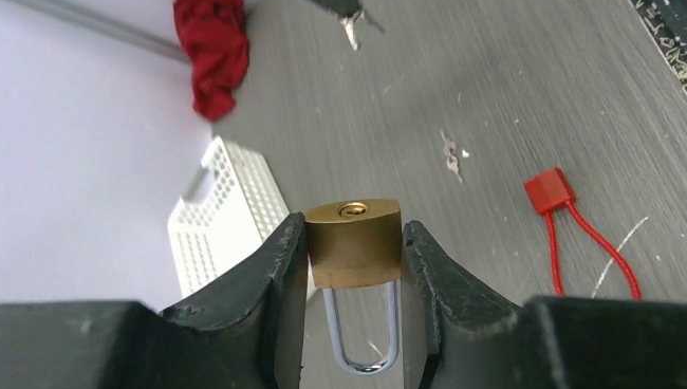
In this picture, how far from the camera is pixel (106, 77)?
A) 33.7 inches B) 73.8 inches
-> A
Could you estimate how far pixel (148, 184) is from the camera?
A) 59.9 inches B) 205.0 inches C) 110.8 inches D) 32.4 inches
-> D
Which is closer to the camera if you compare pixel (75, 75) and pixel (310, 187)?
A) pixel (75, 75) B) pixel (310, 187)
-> B
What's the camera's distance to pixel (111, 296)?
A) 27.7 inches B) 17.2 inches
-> A
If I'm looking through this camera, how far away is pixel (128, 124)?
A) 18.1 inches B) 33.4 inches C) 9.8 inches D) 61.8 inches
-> B
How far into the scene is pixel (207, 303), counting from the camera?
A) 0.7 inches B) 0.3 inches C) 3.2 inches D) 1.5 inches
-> C
